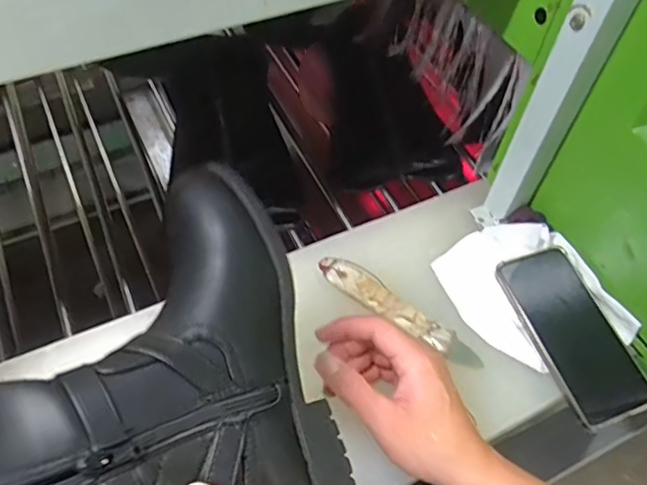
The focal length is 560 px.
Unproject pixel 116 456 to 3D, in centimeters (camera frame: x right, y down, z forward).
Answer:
(-9.4, 9.7, 25.2)

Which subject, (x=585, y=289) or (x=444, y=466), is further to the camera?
(x=585, y=289)

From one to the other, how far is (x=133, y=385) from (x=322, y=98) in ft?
1.765

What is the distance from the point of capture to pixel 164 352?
28.4 cm

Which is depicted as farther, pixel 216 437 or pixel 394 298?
pixel 394 298

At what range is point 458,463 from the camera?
388 mm

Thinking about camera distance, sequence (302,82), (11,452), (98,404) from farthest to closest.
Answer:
(302,82) → (98,404) → (11,452)

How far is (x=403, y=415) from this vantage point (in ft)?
1.294

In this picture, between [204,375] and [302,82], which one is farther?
[302,82]

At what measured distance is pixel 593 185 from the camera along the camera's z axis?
1.614 ft

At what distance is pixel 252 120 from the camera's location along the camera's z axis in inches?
26.75

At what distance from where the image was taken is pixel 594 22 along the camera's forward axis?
395 mm

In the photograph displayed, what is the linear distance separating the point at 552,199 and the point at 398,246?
0.518ft

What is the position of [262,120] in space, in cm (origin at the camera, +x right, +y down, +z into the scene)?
(-7.6, -15.1, 68.9)

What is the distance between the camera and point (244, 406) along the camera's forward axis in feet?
0.955

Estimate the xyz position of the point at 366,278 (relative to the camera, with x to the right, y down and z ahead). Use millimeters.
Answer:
(41, 35, 535)

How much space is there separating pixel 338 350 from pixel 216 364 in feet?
0.581

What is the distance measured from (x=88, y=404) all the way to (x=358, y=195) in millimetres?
494

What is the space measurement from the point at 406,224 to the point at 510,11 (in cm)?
22.8

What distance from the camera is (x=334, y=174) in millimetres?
715

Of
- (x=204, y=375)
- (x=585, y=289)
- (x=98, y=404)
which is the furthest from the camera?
(x=585, y=289)

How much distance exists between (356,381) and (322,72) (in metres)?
0.460

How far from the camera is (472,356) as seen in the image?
0.494 meters
